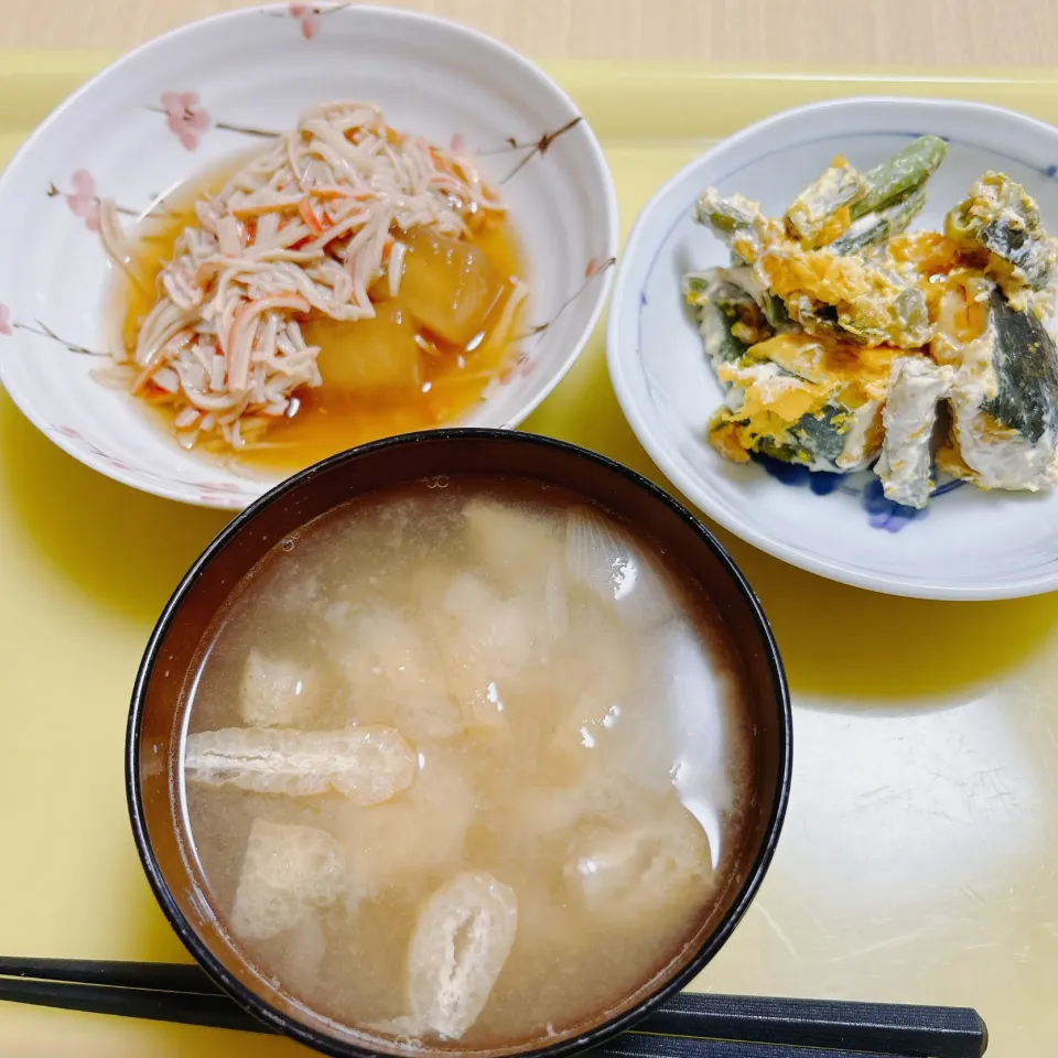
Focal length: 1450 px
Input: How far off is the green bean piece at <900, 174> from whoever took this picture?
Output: approx. 30.0 centimeters
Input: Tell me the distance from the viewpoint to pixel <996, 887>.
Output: approx. 28.1 centimeters
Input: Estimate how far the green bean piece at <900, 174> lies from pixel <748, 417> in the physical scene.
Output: approx. 6.2 centimeters
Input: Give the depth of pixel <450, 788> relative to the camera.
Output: approx. 24.8 centimeters
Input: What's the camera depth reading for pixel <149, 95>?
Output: approx. 33.2 centimeters
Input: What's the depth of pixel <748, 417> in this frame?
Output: approx. 28.7 centimeters
